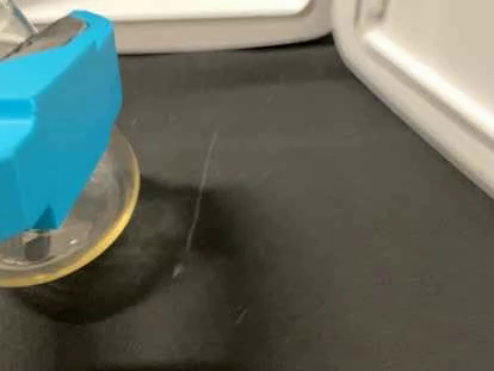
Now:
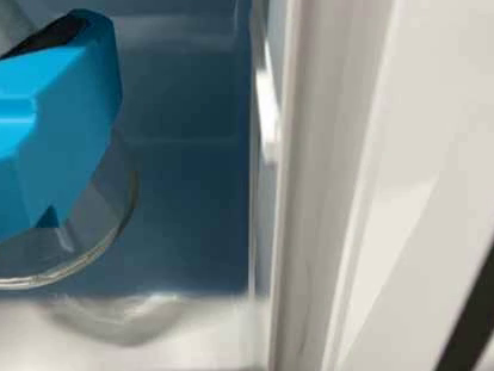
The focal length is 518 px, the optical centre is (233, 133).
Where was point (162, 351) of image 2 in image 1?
out of view
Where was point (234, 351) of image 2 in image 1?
out of view
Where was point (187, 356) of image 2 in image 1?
out of view
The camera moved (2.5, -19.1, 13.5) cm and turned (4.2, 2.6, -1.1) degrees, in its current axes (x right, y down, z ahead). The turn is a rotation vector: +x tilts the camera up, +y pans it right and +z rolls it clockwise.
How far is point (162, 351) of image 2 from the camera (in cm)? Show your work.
In image 1: out of view, so can't triangulate
Estimated depth ≈ 24.9 cm
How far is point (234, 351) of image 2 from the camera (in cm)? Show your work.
In image 1: out of view, so can't triangulate
Estimated depth ≈ 24.7 cm
